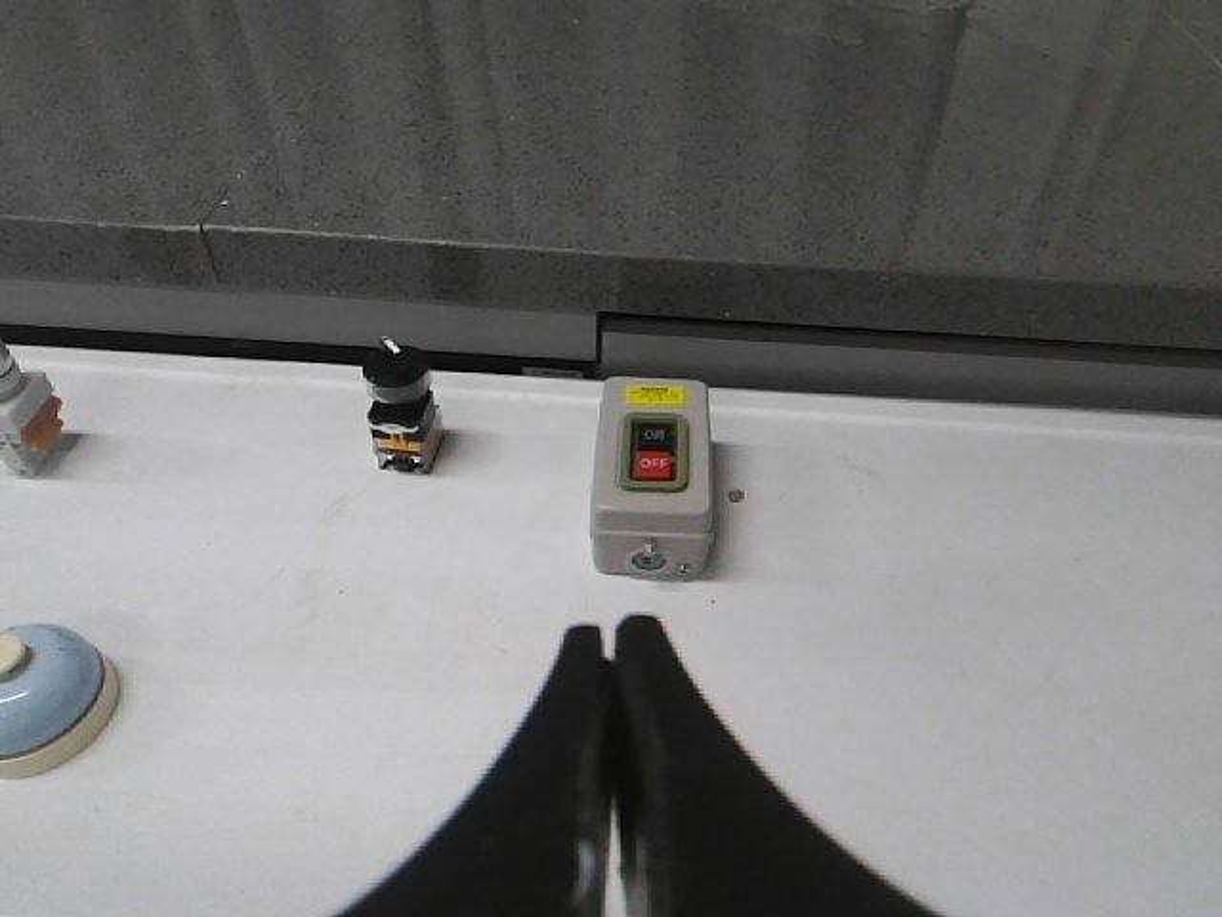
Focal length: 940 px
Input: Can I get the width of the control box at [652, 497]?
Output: Looks like 56 mm.
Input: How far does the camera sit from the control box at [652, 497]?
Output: It's roughly 443 mm from the lens.
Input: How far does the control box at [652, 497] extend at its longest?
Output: Approximately 107 mm.
